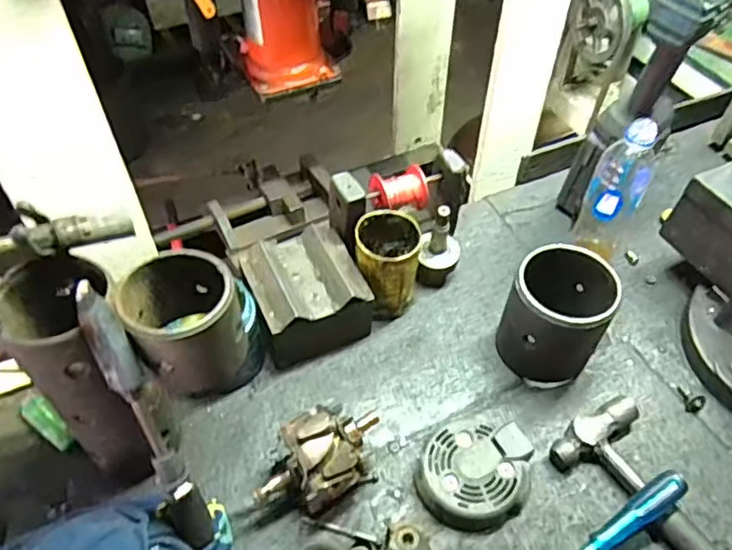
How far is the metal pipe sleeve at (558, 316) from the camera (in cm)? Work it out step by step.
Edge pixels: (589, 250), (519, 379)
True size ≈ 16.3 cm
Apparent size = √((589 - 519)² + (379 - 250)²) = 147 px
Focal length ≈ 590 px
Distance = focal length × true size / apparent size = 590 × 16.3 / 147 = 65.4 cm
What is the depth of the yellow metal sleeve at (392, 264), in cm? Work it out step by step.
Edge pixels: (388, 209), (388, 318)
True size ≈ 13.0 cm
Apparent size = 318 - 209 = 109 px
Distance = focal length × true size / apparent size = 590 × 13.0 / 109 = 70.4 cm
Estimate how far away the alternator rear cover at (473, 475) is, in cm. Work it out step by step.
Edge pixels: (413, 476), (529, 476)
True size ≈ 11.9 cm
Apparent size = 529 - 413 = 116 px
Distance = focal length × true size / apparent size = 590 × 11.9 / 116 = 60.5 cm
